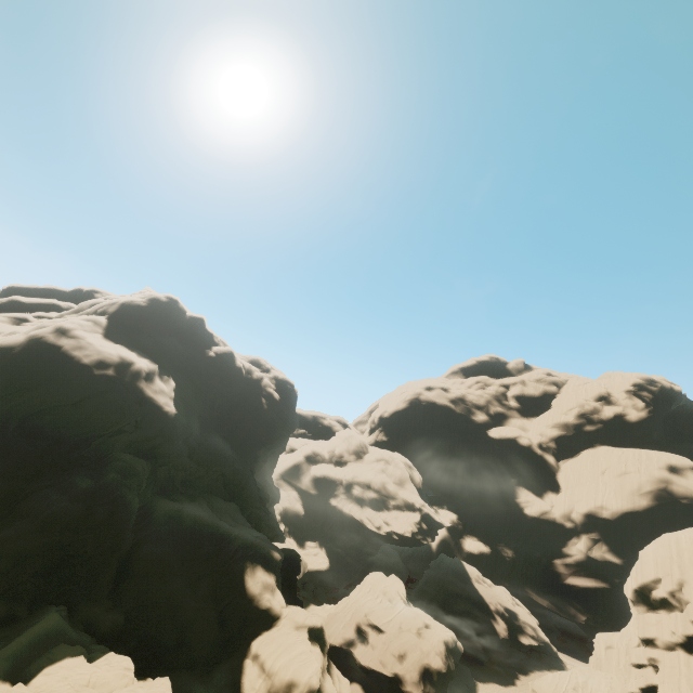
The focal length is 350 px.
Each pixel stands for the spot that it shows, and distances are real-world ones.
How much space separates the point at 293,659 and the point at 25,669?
55.5 feet

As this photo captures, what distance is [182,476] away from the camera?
38688 millimetres

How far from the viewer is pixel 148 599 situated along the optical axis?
26.6 meters

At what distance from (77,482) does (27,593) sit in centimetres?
737

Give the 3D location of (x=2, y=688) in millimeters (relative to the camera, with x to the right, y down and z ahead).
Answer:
(-15332, 15236, 15453)

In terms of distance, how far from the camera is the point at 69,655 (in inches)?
717

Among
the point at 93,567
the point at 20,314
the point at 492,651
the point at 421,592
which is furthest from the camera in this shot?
the point at 421,592

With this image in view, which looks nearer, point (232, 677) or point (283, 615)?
point (232, 677)

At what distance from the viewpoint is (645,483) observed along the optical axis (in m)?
75.8

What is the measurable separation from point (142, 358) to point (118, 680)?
25868 mm

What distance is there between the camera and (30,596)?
70.8 ft

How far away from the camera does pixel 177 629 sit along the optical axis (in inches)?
1049

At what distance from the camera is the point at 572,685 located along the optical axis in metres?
38.3

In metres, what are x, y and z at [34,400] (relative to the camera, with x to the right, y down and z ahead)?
(-24.72, 4.24, 27.42)

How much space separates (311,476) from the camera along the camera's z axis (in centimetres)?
7781

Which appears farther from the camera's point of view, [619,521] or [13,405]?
[619,521]

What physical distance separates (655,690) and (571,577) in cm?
4414

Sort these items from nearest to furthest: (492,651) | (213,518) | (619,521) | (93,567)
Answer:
(93,567) < (213,518) < (492,651) < (619,521)

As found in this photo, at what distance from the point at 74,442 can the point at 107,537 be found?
27.1ft

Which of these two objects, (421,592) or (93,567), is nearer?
(93,567)

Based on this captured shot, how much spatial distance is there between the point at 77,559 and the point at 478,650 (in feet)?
189

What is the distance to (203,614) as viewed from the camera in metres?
28.3

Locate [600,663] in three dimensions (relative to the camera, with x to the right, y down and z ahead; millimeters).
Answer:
(34763, 43361, 47438)
